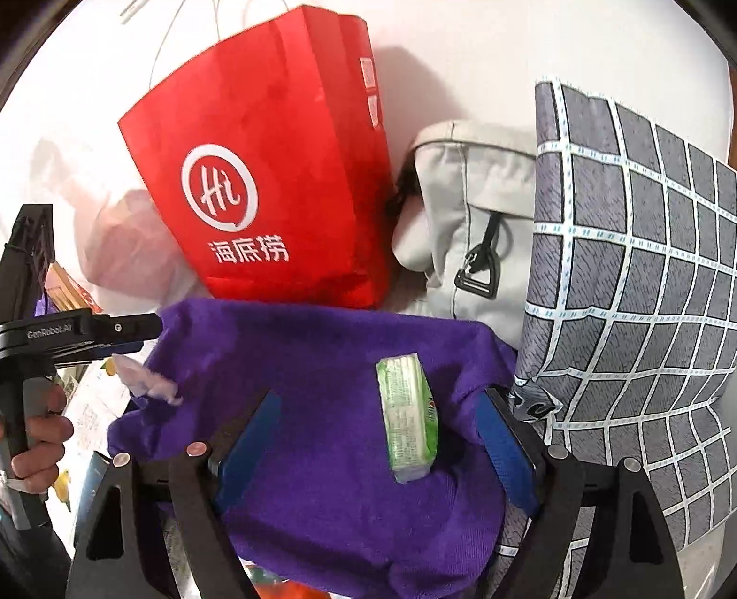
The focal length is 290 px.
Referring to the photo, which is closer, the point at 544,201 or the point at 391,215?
the point at 544,201

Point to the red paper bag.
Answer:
(276, 182)

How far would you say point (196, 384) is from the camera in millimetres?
253

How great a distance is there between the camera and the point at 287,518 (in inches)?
6.21

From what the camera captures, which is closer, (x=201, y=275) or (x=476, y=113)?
(x=476, y=113)

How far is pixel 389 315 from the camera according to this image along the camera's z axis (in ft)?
0.780

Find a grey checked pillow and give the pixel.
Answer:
(630,299)

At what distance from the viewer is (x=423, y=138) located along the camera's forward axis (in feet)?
0.592

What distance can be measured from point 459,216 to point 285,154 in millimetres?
130

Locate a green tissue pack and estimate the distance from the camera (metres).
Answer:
(408, 416), 0.153 metres

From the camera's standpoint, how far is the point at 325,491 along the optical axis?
0.170 m

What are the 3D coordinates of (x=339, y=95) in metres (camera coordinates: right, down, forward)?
(-0.020, -0.136, 0.158)

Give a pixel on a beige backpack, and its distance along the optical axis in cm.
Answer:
[473, 229], 19.3 cm

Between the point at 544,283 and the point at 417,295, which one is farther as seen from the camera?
the point at 417,295

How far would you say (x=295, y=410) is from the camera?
0.730ft

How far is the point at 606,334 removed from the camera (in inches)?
4.84

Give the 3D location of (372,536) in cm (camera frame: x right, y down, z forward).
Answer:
(0.1, 15.5, 14.2)

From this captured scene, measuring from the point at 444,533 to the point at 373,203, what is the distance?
0.812 ft

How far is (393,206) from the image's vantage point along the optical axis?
0.860ft

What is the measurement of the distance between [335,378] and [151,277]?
0.875ft

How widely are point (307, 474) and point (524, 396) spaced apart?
0.160 metres
